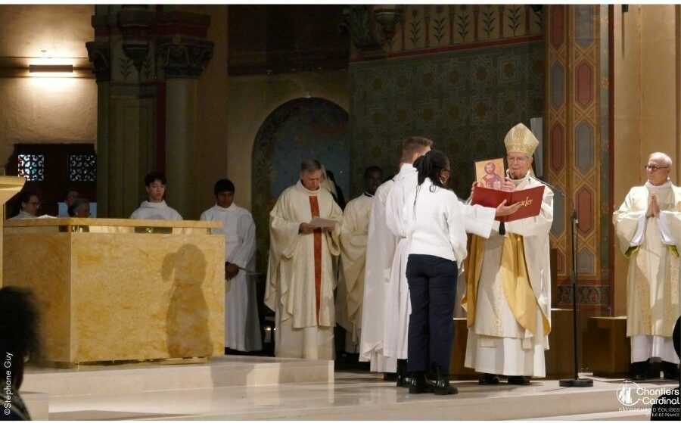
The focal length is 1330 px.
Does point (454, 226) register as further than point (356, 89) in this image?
No

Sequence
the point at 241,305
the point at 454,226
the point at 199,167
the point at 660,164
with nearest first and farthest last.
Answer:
the point at 454,226
the point at 660,164
the point at 241,305
the point at 199,167

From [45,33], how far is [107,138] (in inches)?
92.8

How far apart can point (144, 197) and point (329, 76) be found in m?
2.92

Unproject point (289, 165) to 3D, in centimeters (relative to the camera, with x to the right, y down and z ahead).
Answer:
(-65, -59, 1705)

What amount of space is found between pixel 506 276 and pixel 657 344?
1.59 meters

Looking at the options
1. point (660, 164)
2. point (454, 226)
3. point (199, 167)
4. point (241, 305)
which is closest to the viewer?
point (454, 226)

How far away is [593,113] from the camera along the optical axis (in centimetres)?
1147

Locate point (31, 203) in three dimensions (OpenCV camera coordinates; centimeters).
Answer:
(-304, -8, 1308)

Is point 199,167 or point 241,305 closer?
point 241,305

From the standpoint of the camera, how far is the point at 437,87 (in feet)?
44.1

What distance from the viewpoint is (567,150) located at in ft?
38.0

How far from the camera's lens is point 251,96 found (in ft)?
56.9

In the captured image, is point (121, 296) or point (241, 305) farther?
point (241, 305)

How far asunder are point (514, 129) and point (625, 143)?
2.12 meters

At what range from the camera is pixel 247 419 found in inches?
290

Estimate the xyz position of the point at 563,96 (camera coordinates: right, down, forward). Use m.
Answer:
(1.95, -1.01, 11.63)

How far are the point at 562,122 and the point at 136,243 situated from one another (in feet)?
14.0

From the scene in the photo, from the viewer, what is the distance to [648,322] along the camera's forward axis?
1042 cm

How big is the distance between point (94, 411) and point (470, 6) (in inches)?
269

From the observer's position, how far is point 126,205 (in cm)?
1550

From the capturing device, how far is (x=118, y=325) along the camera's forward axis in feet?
29.8

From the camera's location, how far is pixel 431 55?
13453mm
